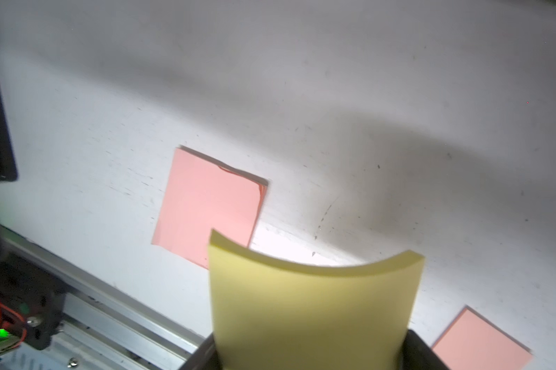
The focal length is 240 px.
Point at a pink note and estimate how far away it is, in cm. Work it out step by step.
Position in the image: (212, 195)
Edges: (191, 261), (223, 163)
Size in the image = √((223 - 191)² + (261 - 163)²) = 103 px
Physical size ≈ 7.9 cm
Depth = focal length × physical size / size in the image = 240 × 7.9 / 103 = 18.4 cm
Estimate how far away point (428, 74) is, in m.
0.147
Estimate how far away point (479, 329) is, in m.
0.162
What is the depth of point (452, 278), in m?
0.161
